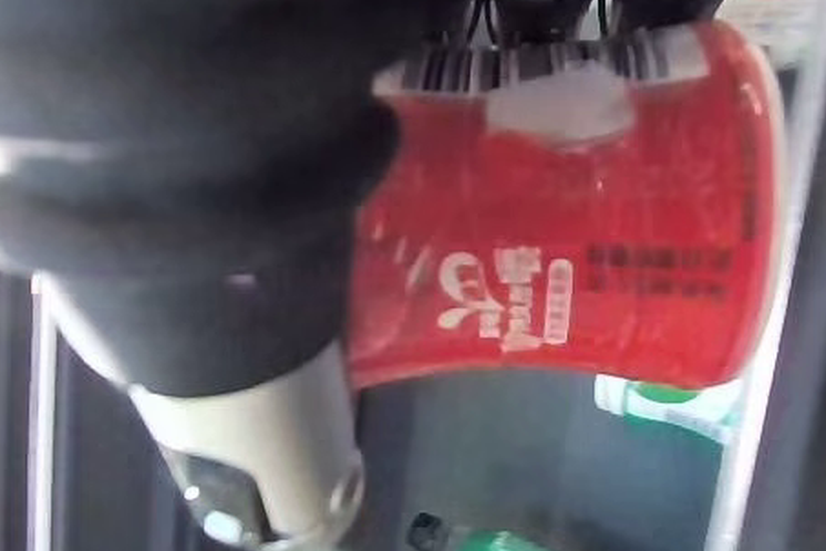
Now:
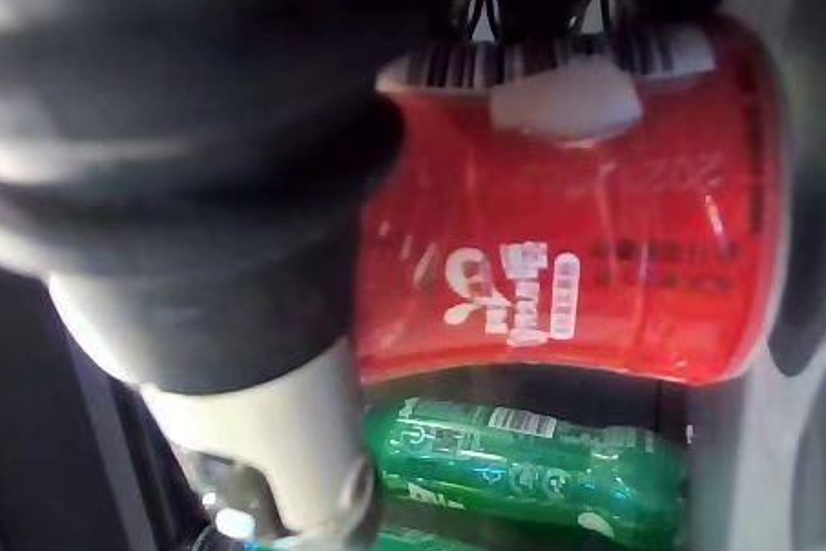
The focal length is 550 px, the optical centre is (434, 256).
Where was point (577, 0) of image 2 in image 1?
on the gripper
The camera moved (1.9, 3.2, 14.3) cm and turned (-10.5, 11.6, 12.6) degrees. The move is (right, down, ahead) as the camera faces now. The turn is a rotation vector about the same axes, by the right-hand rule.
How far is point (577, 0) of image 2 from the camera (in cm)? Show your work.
Match in image 1: it moves with the camera, so can't triangulate
Depth by eye ≈ 9.3 cm
